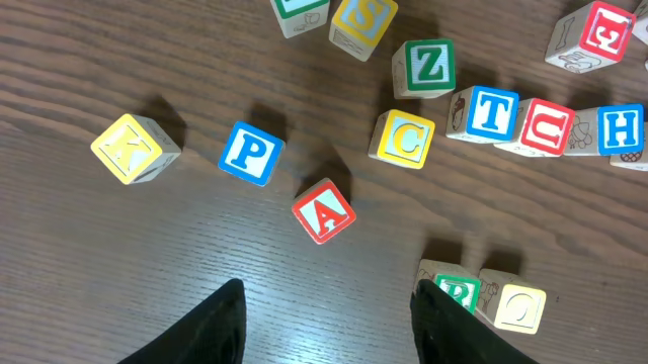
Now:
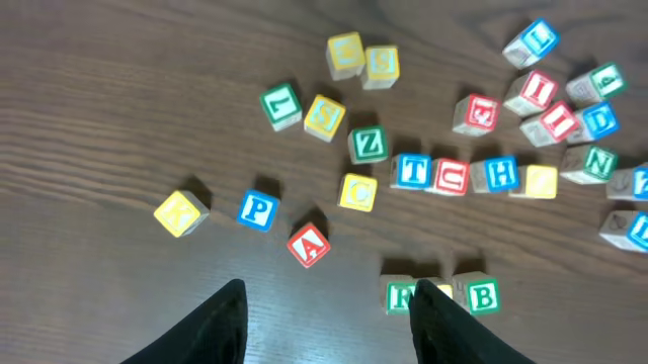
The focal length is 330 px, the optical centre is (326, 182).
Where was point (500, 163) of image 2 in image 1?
[622, 113]
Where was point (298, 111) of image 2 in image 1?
[323, 3]
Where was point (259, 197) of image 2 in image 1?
[254, 135]
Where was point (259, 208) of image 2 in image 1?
[253, 151]
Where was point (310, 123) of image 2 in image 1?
[342, 25]
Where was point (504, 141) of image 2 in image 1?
[617, 84]
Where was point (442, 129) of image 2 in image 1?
[531, 58]
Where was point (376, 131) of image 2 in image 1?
[441, 47]
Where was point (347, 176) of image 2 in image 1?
[391, 113]
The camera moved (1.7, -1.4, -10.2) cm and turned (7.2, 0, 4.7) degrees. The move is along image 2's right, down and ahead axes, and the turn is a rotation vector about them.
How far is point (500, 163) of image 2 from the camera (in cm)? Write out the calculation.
Same point in image 1: (622, 113)
Lens distortion: small
Corrected for the turn = (622, 113) rotated by (-7.2, 0, -4.7) degrees = (611, 132)
Parallax in x = 611 - 500 = 111 px
Pixels from centre = 611 - 326 = 285 px
Depth = (focal length · move right - pixels from centre · move ahead) / parallax = (330 · 1.7 - 285 · (-10.2)) / 111 = (561 - (-2907)) / 111 = 3468 / 111 = 31.2 cm
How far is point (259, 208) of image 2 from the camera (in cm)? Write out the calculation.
Same point in image 1: (253, 151)
Lens distortion: small
Corrected for the turn = (253, 151) rotated by (-7.2, 0, -4.7) degrees = (253, 199)
Parallax in y = 199 - 208 = -9 px, too small to triangulate
Depth by eye ≈ 29.4 cm
